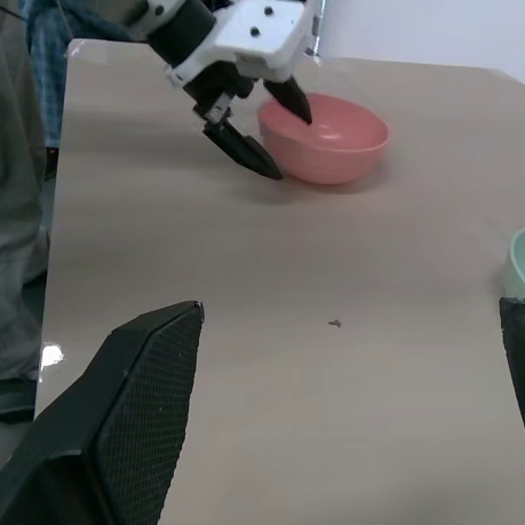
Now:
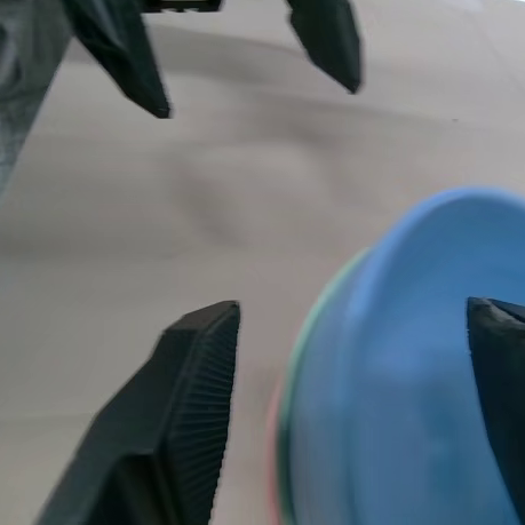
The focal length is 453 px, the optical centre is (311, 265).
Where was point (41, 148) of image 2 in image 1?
[69, 192]
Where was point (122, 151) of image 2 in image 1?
[125, 187]
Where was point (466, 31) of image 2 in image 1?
[344, 85]
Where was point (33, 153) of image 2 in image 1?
[65, 196]
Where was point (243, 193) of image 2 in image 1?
[212, 201]
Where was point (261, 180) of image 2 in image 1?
[222, 192]
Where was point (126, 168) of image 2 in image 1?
[131, 196]
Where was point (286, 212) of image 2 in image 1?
[243, 207]
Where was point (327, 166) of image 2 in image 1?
[264, 179]
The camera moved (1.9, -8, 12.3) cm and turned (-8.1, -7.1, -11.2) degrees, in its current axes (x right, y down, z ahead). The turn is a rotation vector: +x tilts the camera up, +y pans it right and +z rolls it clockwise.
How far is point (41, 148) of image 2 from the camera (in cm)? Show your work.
In image 1: (69, 192)
Lens distortion: small
Without the rotation = (69, 192) rotated by (8.1, 7.1, 11.2) degrees = (153, 90)
Shift in x = 153 − 41 = 112 px
Pixels from centre = 153 − 311 = -158 px
Depth = (focal length × move right − pixels from centre × move ahead) ÷ shift = (453 × 1.9 − (-158) × 12.3) ÷ 112 = (860.7 − (-1943.4)) ÷ 112 = 2804.1 ÷ 112 = 25.0 cm
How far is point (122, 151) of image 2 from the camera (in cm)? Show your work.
In image 1: (125, 187)
Lens distortion: small
Without the rotation = (125, 187) rotated by (8.1, 7.1, 11.2) degrees = (206, 94)
Shift in x = 206 − 122 = 84 px
Pixels from centre = 206 − 311 = -105 px
Depth = (focal length × move right − pixels from centre × move ahead) ÷ shift = (453 × 1.9 − (-105) × 12.3) ÷ 84 = (860.7 − (-1291.5)) ÷ 84 = 2152.2 ÷ 84 = 25.6 cm
